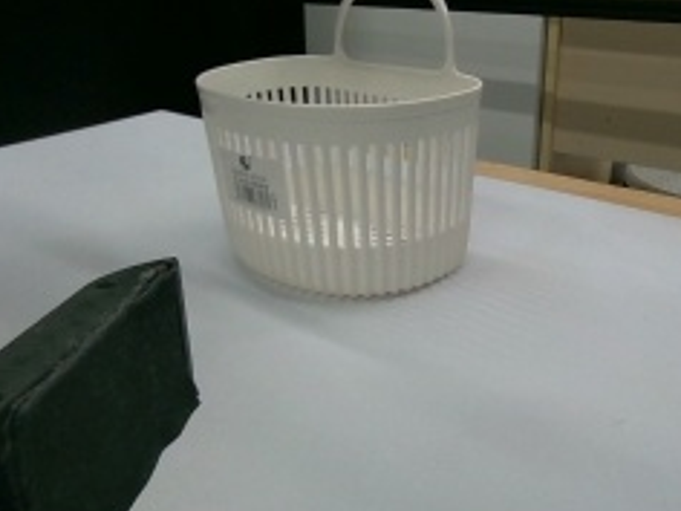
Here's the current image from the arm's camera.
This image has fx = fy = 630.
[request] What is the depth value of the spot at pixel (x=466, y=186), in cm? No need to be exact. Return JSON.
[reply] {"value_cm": 32}
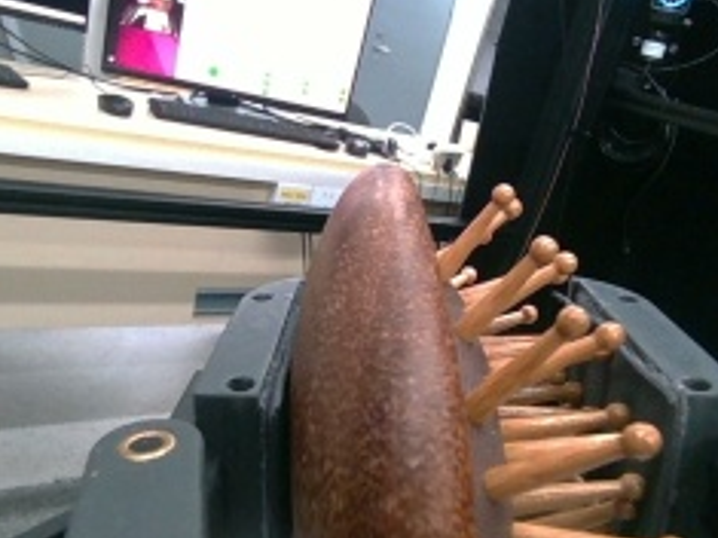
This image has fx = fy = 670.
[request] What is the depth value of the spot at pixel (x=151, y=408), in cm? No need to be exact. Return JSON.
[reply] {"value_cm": 169}
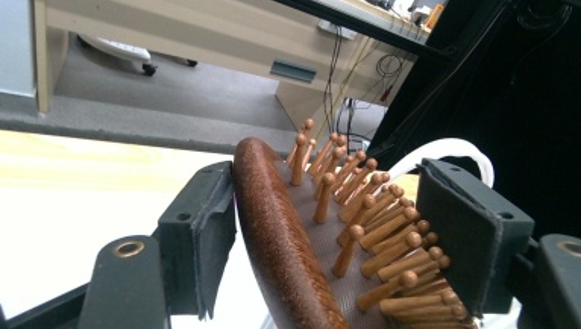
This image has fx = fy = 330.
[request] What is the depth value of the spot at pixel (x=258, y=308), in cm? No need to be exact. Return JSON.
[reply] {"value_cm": 23}
